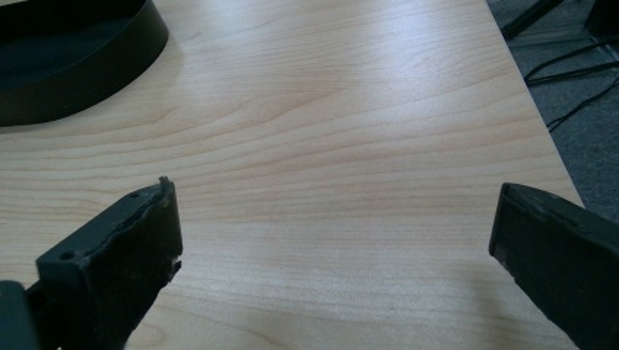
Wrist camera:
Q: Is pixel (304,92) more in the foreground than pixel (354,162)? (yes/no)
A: no
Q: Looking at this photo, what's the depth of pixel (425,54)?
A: 18 centimeters
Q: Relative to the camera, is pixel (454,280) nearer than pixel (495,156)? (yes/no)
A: yes
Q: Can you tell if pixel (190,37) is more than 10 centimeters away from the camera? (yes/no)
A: yes
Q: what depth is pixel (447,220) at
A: 12 centimeters
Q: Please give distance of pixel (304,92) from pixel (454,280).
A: 13 centimeters
